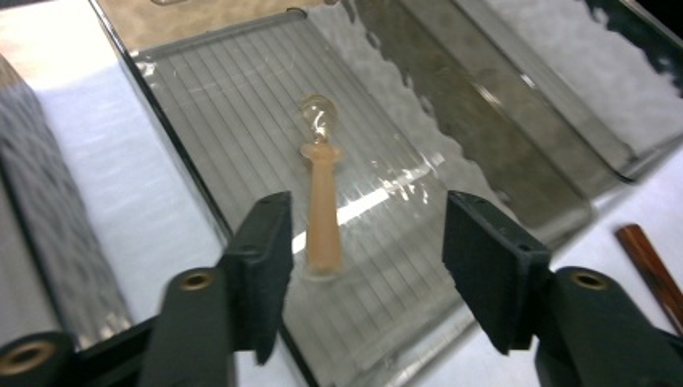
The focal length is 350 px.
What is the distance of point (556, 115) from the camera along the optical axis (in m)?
0.193

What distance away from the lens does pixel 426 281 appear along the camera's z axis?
213mm

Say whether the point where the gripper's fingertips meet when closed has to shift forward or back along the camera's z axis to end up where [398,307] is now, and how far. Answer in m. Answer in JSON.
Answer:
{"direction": "forward", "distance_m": 0.091}

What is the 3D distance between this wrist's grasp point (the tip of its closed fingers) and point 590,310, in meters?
0.064

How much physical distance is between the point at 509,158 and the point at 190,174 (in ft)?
0.610

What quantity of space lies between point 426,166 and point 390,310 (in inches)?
4.12

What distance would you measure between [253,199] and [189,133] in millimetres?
63

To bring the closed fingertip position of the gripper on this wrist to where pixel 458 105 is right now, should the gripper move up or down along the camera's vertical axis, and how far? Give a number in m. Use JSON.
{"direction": "up", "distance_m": 0.058}

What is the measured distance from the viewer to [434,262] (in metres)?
0.220

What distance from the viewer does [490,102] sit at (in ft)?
0.611

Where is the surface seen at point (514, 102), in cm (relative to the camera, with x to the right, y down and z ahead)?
(10.6, -5.5, 21.1)

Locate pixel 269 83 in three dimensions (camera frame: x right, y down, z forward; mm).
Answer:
(-52, -81, 258)

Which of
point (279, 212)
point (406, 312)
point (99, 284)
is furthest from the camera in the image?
point (406, 312)

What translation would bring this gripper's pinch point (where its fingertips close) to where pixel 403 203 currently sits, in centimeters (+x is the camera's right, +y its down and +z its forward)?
(3.2, 0.1, 12.1)

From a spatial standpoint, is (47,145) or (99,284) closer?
(99,284)

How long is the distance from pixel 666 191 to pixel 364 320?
287 millimetres

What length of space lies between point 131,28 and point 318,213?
17.6cm

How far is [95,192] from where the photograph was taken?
199mm

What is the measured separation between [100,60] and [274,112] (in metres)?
0.124

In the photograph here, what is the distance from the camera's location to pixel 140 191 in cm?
20.4

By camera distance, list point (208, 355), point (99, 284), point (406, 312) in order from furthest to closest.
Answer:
1. point (406, 312)
2. point (99, 284)
3. point (208, 355)

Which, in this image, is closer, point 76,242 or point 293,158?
point 76,242

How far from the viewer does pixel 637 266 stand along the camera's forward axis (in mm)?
249

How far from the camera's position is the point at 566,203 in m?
0.172

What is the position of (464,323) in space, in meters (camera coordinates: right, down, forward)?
(0.075, 0.078, 0.208)

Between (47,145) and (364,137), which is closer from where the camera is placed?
(47,145)

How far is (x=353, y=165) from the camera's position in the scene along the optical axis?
239 millimetres
